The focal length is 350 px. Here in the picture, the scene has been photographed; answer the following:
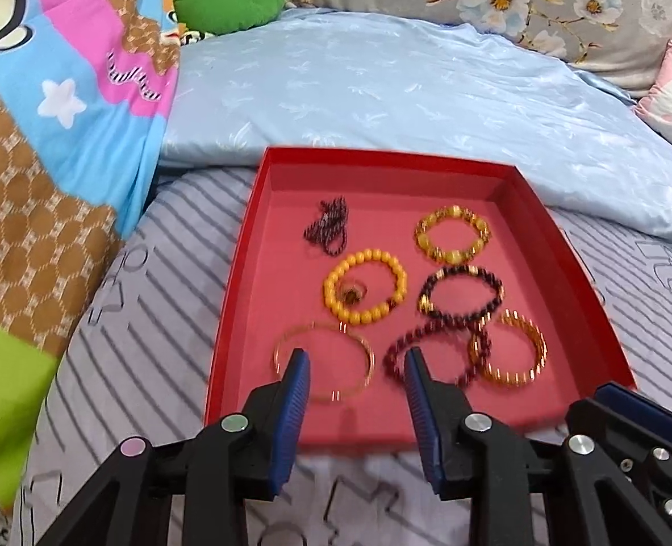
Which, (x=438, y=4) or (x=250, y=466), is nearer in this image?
(x=250, y=466)

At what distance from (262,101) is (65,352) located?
1.105ft

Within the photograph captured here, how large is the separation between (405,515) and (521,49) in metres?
1.131

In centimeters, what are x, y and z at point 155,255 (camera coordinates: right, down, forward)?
(-14.9, -1.3, 26.2)

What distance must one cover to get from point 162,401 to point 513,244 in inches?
12.24

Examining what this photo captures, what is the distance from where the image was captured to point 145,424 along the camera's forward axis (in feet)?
0.573

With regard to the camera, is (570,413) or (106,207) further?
(106,207)

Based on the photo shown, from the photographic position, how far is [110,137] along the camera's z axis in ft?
0.982

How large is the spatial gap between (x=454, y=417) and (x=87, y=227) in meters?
0.312

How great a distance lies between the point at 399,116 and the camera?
0.376 m

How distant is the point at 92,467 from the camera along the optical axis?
14.9cm

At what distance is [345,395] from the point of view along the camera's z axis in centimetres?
19.9

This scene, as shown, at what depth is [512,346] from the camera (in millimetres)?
223

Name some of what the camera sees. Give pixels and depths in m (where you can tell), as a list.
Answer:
- striped grey sheet [157, 306]: 0.231 m
- red tray [242, 295]: 0.218 m
- dark chain [327, 225]
- cartoon monkey blanket [3, 96]
- thin gold bangle [324, 360]
- dark bead bracelet [460, 290]

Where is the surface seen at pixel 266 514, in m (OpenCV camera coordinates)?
(-0.039, 0.128, 0.151)

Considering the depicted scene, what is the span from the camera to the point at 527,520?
0.044 metres

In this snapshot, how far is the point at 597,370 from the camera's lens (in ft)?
0.599

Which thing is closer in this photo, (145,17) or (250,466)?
(250,466)
